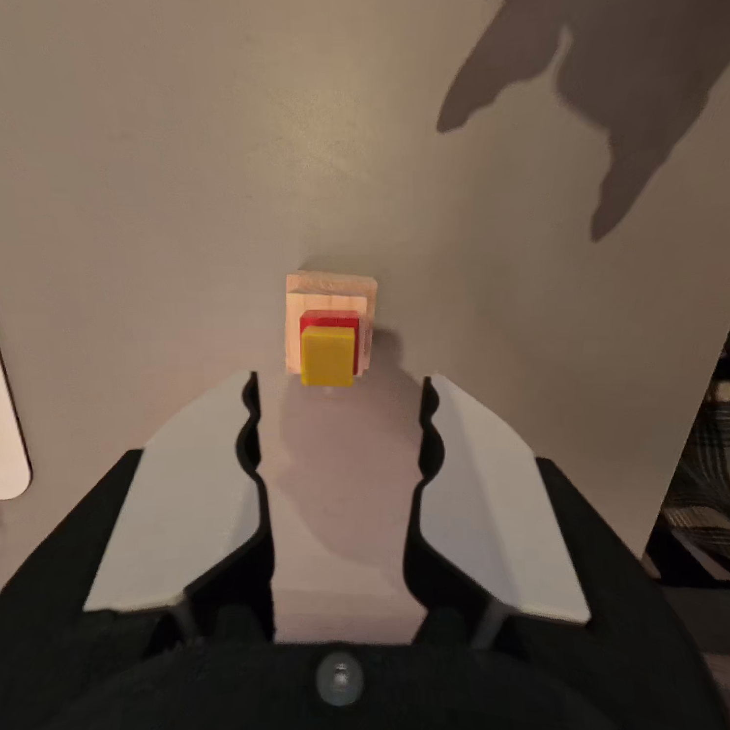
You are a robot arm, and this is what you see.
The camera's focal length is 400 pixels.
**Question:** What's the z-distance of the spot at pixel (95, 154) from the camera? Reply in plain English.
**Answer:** The spot at pixel (95, 154) sits 248 mm from the camera.

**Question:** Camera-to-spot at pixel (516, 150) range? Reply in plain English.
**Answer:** The photo places the spot at pixel (516, 150) at a depth of 261 mm.

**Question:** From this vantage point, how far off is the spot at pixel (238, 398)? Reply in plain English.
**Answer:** The z-distance from the camera to the spot at pixel (238, 398) is 106 mm.

